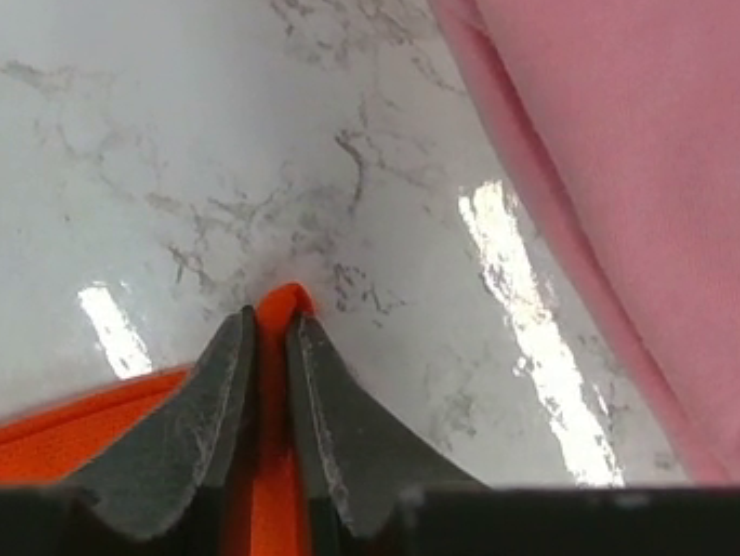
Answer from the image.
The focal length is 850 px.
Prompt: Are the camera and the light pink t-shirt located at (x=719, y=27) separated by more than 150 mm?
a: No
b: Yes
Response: a

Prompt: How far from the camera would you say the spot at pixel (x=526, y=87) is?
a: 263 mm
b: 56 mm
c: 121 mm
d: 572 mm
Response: c

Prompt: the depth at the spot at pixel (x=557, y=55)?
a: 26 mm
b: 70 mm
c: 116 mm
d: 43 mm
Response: c

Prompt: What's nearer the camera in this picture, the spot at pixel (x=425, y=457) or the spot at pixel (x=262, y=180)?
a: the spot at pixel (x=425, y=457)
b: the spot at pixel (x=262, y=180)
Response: a

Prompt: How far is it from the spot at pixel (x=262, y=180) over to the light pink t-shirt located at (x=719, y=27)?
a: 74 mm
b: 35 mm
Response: a

